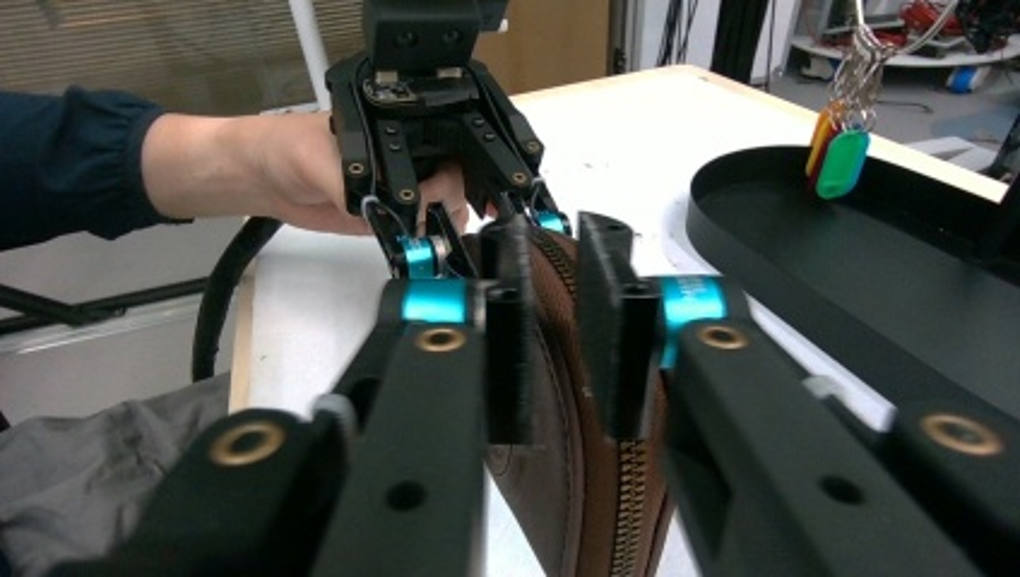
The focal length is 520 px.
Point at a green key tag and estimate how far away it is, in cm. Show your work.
Location: (847, 147)
Edges: (831, 198), (854, 129)
Size in pixels = sqrt((854 - 831)**2 + (198 - 129)**2) = 73 px
Actual size ~ 4.6 cm
Distance = focal length * actual size / size in pixels = 520 * 4.6 / 73 = 32.8 cm
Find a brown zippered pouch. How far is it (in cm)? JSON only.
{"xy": [578, 482], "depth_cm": 11.9}
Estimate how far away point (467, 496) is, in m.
0.050
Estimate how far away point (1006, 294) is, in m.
0.286
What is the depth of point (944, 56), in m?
2.381
